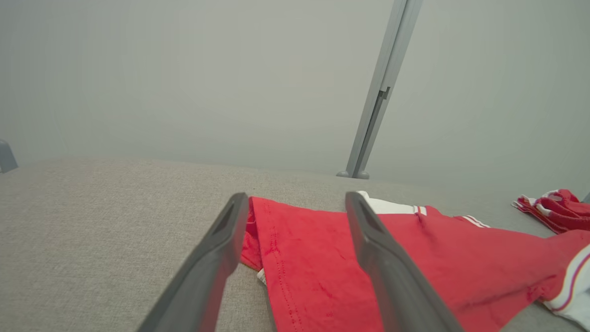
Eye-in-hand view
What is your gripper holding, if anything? Nothing; its fingers are apart.
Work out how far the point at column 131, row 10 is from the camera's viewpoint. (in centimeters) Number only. 52.0
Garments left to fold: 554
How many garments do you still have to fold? 554 garments
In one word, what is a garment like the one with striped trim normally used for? Wearing
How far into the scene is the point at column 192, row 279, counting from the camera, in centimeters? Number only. 6.6
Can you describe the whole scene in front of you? Red fabric with white parts and striped trim lies spread over a grey, textured surface, with more red and white fabric at the right. Behind it is a plain pale grey wall or panel with a slanted metal strip. Two dark, blurry gripper fingers reach in from the bottom of the view.
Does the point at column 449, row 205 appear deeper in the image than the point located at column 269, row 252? Yes
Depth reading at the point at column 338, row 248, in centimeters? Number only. 23.9
